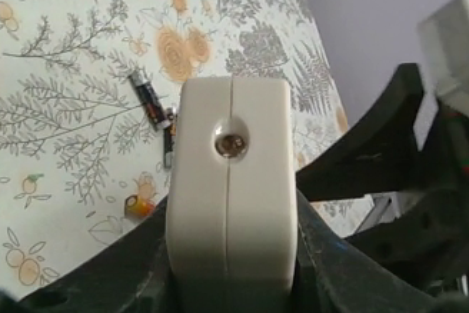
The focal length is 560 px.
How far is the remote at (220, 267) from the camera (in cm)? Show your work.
True size ~ 1.8 cm
Edges: (170, 267), (293, 267)
Size in the image = 293 - 170 = 123 px
Depth = focal length * true size / size in the image = 560 * 1.8 / 123 = 8.2 cm
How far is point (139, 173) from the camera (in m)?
0.35
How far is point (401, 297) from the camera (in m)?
0.08
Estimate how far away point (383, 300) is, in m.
0.07
